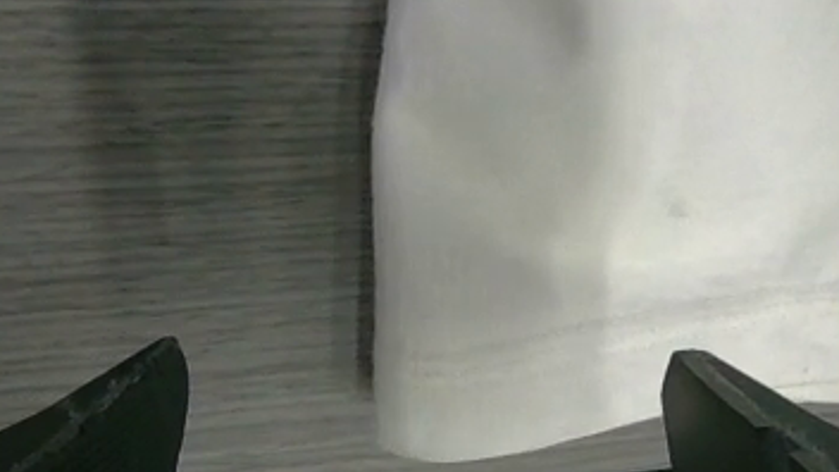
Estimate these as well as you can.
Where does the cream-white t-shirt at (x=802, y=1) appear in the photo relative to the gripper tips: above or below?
Above
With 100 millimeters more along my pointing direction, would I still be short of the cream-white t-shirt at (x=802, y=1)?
No
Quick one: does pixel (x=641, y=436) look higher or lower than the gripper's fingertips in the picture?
Lower
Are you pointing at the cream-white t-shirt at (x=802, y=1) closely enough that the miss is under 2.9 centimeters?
No
